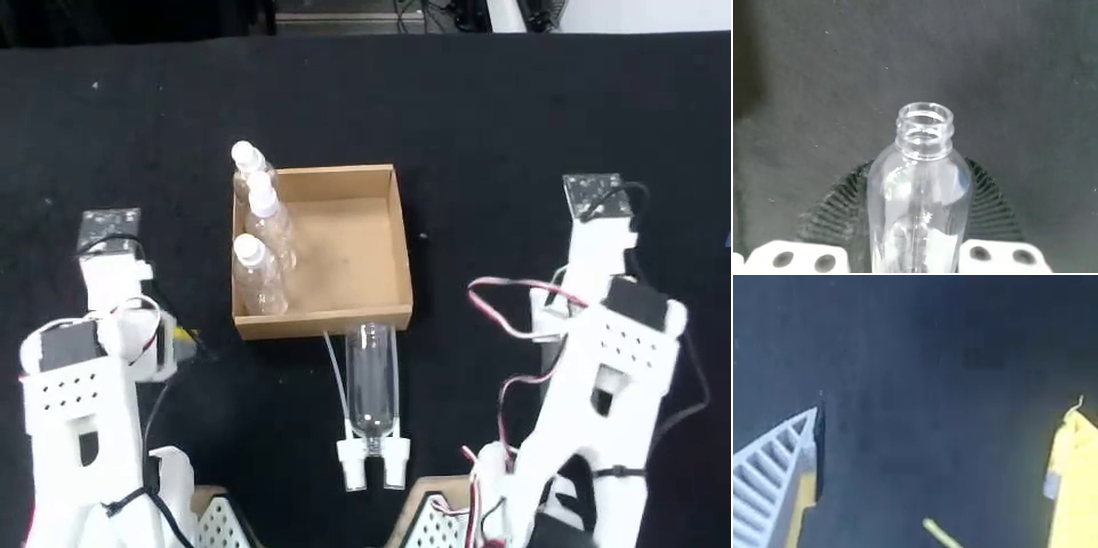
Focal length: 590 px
Depth reading at the spot at pixel <1041, 455>? Answer: I'd estimate 7.3 in.
If I'm looking through this camera, how far away is the spot at pixel <944, 282>? Answer: The spot at pixel <944, 282> sits about 6.7 in away.
So how far away from us is the spot at pixel <910, 333> in this picture? Answer: Close to 6.8 in.
From the spot at pixel <741, 368>, how far is the spot at pixel <1063, 355>? Answer: ~3.8 in
What's the length of the vector from the spot at pixel <944, 282> to the spot at pixel <958, 364>? Answer: My estimate is 1.0 in.
Now find how far the spot at pixel <749, 321> is from the spot at pixel <1041, 455>. Answer: Best guess: 3.8 in.
Checking: how far is the spot at pixel <741, 368> from my camera right now? Answer: Roughly 6.9 in.
